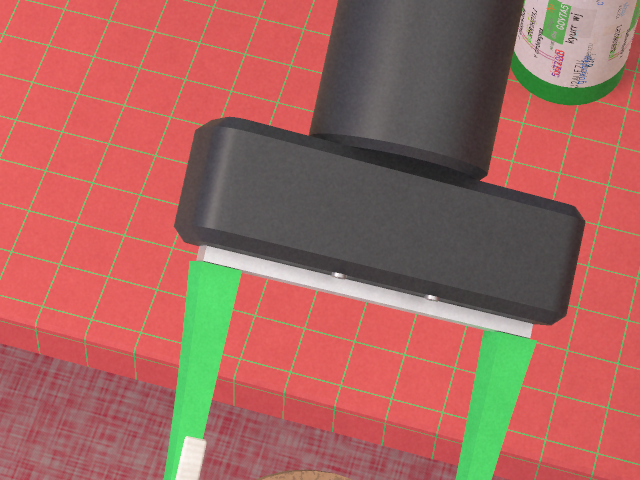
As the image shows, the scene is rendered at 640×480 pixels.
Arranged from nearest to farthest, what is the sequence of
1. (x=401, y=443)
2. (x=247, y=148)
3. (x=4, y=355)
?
(x=247, y=148), (x=401, y=443), (x=4, y=355)

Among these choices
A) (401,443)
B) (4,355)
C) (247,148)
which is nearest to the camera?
(247,148)

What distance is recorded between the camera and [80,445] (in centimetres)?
182.5

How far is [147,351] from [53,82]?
0.160 meters

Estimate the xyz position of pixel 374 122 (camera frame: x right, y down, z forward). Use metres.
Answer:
(0.018, -0.038, 0.672)

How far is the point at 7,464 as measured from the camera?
1812mm

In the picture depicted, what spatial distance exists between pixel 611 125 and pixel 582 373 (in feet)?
0.465

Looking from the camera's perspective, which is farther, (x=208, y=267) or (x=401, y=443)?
(x=401, y=443)

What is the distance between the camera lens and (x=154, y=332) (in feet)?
3.130

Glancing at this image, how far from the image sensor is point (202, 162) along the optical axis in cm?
67.0

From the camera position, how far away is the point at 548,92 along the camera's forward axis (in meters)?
1.026

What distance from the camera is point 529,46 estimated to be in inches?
39.75

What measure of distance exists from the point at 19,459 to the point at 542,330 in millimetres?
941

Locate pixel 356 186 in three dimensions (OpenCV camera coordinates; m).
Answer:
(0.012, -0.017, 0.675)

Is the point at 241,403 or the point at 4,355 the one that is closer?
the point at 241,403

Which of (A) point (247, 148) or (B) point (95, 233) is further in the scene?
(B) point (95, 233)

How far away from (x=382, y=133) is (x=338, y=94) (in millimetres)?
22

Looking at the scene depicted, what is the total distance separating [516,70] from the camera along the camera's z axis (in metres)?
1.035

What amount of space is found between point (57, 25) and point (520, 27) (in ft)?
0.766

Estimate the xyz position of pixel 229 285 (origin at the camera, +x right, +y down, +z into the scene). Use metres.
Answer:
(-0.029, 0.015, 0.673)

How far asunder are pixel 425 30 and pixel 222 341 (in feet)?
0.397

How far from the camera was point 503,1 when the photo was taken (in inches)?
26.93

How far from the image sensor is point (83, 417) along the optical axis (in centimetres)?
183.9
